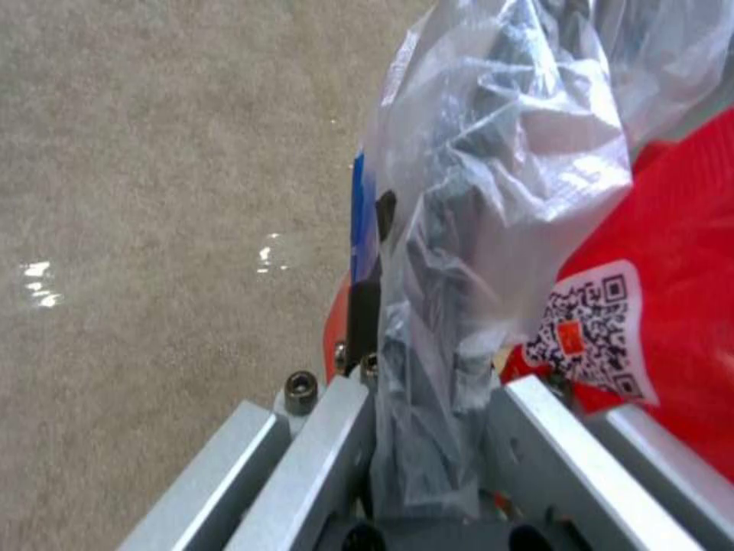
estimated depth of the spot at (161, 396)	399mm
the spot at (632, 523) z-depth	58mm
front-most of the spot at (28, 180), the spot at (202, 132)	the spot at (28, 180)
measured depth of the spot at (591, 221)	86mm
